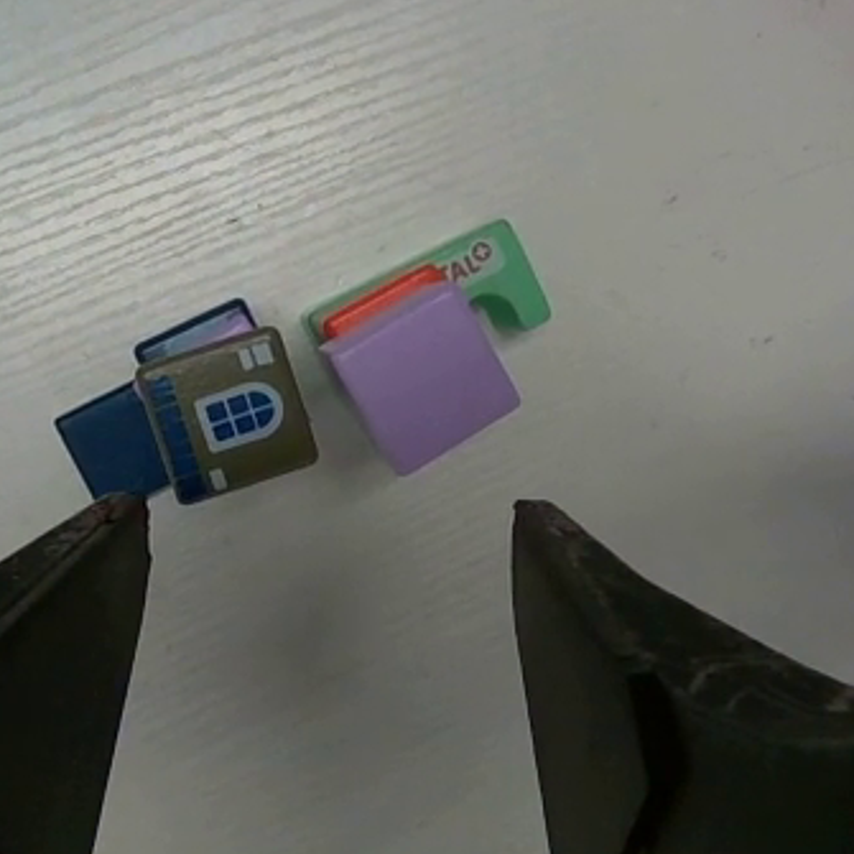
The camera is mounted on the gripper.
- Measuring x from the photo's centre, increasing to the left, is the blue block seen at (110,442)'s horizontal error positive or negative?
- Positive.
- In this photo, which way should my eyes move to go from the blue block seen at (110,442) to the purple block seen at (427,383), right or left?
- Right.
